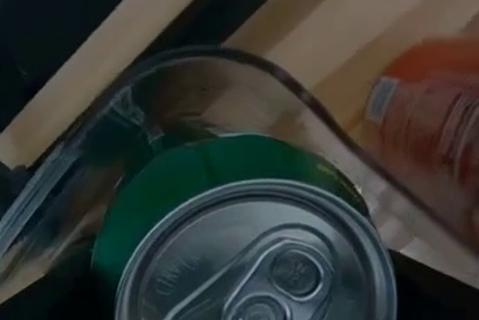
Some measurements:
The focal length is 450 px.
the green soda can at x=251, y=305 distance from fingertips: 24 mm
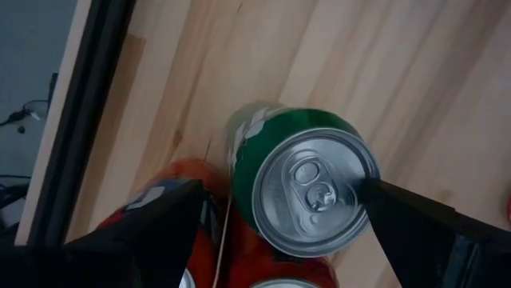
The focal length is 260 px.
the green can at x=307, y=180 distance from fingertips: 16 mm
